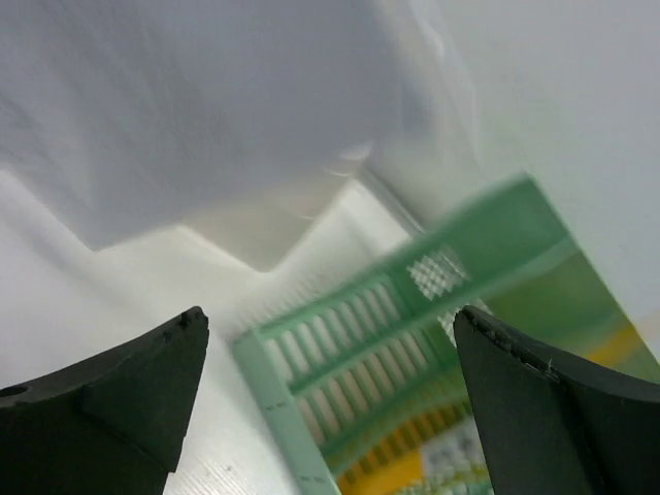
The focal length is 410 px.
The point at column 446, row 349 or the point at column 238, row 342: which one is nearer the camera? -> The point at column 238, row 342.
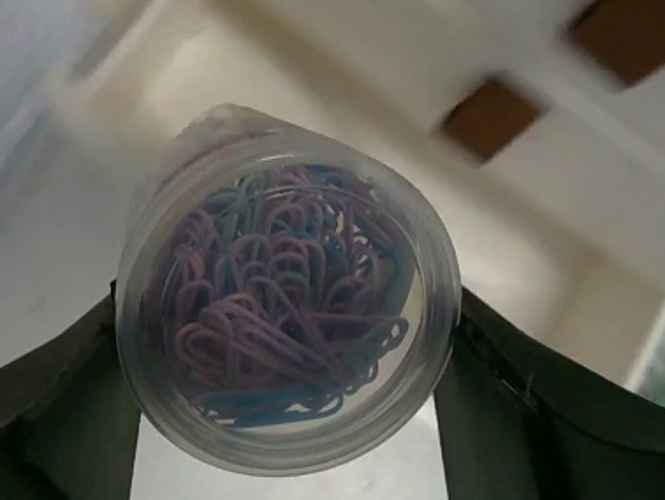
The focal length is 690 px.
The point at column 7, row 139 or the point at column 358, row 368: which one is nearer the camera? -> The point at column 358, row 368.
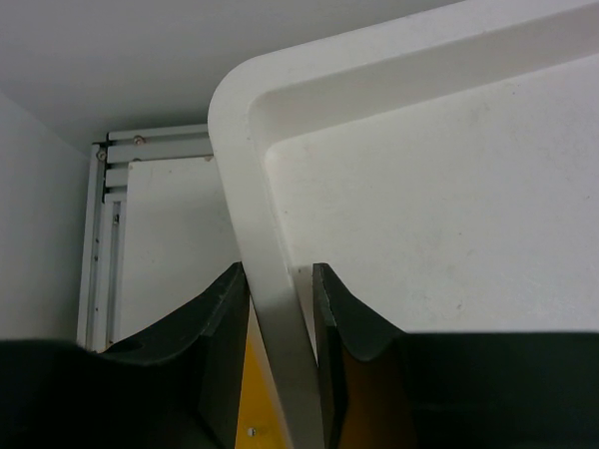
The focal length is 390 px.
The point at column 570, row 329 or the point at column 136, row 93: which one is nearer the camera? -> The point at column 570, row 329.
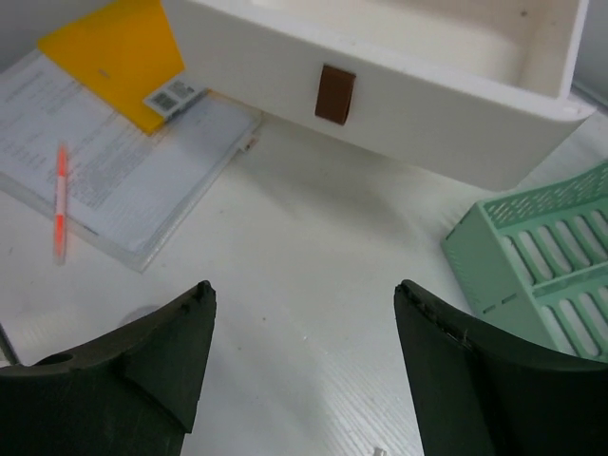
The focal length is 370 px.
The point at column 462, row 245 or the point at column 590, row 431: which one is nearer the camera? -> The point at column 590, row 431.
